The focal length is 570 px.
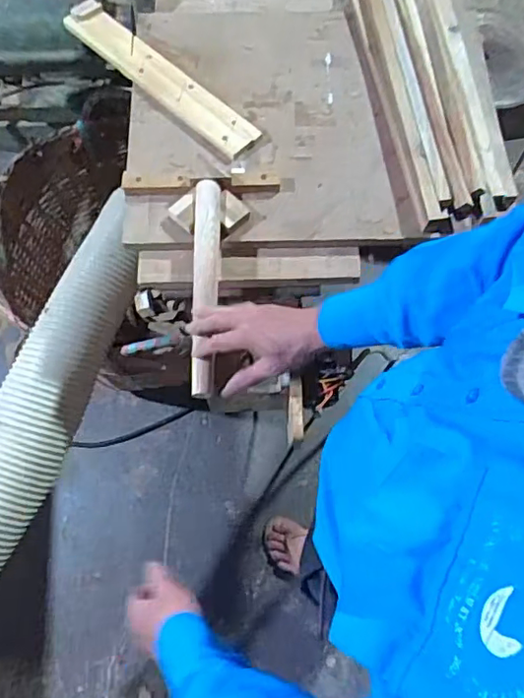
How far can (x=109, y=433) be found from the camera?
64.23 inches

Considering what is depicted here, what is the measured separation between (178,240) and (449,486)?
26.29 inches

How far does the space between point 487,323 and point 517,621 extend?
208 millimetres

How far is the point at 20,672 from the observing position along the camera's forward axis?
1.43m

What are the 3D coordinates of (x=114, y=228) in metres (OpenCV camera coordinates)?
(-0.292, -0.239, 1.132)

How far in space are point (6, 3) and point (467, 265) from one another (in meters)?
1.03

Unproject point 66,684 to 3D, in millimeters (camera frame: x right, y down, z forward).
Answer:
(-470, 807, 1430)

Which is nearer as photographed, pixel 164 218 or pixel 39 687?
pixel 164 218

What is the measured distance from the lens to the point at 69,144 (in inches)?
56.49

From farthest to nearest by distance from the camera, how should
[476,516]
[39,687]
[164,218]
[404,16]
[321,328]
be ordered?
[39,687], [404,16], [164,218], [321,328], [476,516]

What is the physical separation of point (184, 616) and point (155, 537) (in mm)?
999

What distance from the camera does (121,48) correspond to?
100.1 cm

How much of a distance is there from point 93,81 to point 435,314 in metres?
1.18

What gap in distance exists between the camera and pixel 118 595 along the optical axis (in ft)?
5.04

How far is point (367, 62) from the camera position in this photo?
38.53 inches

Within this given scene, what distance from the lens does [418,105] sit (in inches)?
35.81

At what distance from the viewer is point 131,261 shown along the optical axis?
1119mm

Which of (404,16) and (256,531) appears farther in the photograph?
(256,531)

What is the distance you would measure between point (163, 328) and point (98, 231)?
509 millimetres

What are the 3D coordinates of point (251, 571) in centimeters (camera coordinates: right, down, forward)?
(-2.6, 57.3, 150.7)

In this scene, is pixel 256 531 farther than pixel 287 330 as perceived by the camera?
Yes

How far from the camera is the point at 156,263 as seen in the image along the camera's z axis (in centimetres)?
88.6

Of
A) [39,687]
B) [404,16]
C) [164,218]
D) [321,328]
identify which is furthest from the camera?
[39,687]
